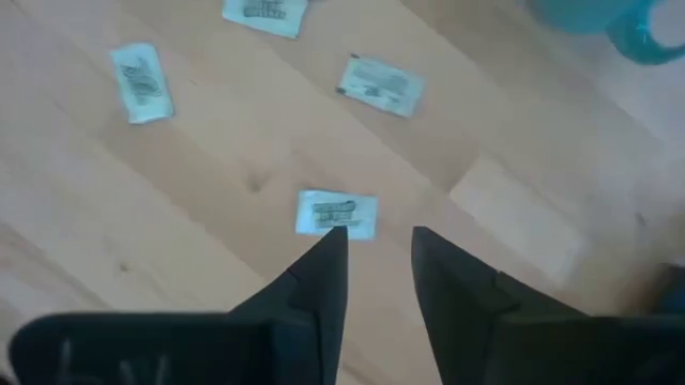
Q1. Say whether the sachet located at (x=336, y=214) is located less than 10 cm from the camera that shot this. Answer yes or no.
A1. no

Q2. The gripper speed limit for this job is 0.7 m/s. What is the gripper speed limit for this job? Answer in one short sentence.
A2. The gripper speed limit is 0.7 m/s.

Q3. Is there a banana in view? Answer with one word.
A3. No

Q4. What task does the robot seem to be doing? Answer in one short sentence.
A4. It seems to be picking up small packets from a wooden surface.

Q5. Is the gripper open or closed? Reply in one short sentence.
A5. The gripper is open.

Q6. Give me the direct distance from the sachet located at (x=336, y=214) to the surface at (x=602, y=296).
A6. 21.8 cm

